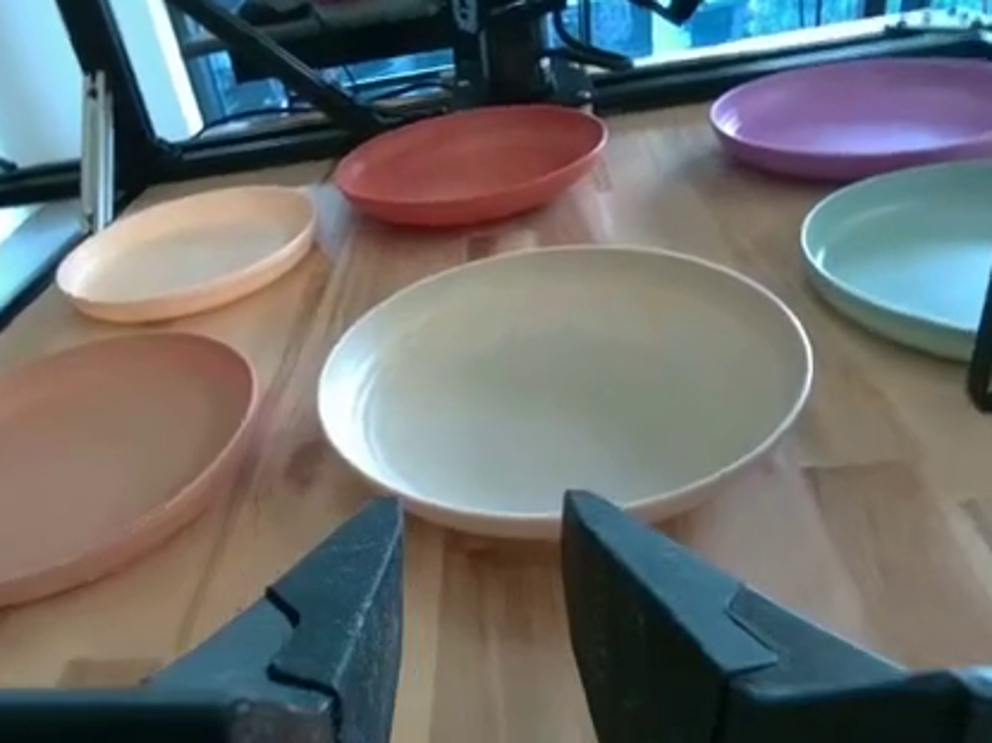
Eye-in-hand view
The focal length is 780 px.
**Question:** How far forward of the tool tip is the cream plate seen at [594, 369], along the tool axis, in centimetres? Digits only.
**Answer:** 24.9

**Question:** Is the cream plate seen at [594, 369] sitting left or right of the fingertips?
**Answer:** right

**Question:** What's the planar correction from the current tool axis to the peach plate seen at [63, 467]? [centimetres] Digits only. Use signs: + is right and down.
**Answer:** [-17.8, 10.8]

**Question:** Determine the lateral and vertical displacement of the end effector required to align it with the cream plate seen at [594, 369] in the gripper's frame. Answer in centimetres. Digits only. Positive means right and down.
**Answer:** [7.6, 6.1]

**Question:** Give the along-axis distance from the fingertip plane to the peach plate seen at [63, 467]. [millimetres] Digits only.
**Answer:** 241

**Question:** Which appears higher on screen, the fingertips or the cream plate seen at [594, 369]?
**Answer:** the cream plate seen at [594, 369]

